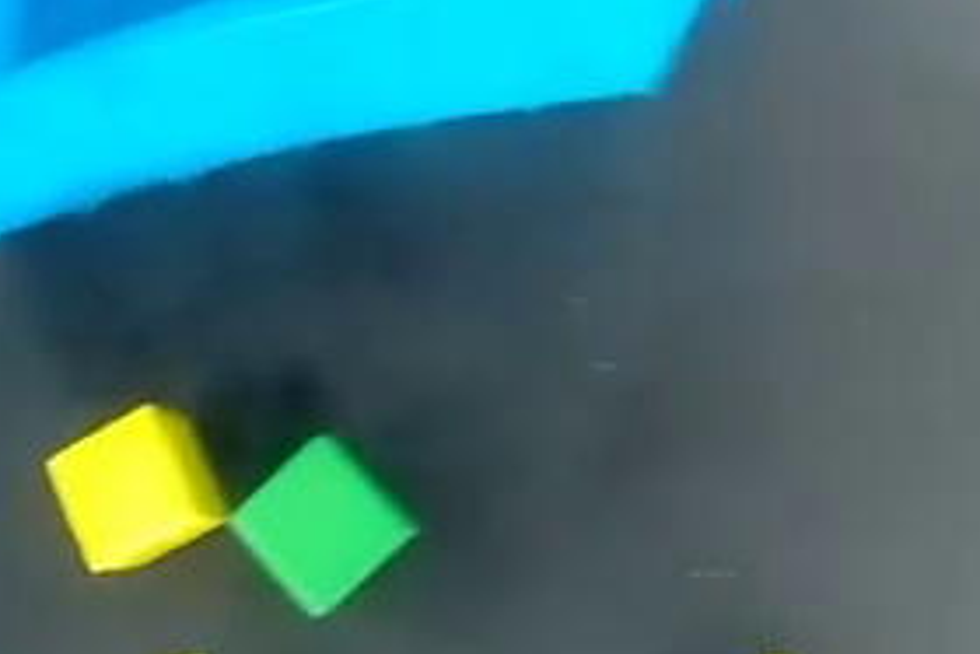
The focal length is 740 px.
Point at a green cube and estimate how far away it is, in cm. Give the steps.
Position in the image: (323, 526)
Edges: (273, 473), (370, 579)
Span in pixels = √((370 − 273)² + (579 − 473)²) = 144 px
True span ≈ 3.1 cm
Depth = focal length × true span ÷ span in pixels = 740 × 3.1 ÷ 144 = 15.9 cm
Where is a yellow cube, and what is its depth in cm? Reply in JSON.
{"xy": [134, 487], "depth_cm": 15.2}
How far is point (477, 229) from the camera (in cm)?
19.9
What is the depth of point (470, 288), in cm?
19.6
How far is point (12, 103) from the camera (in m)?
0.12
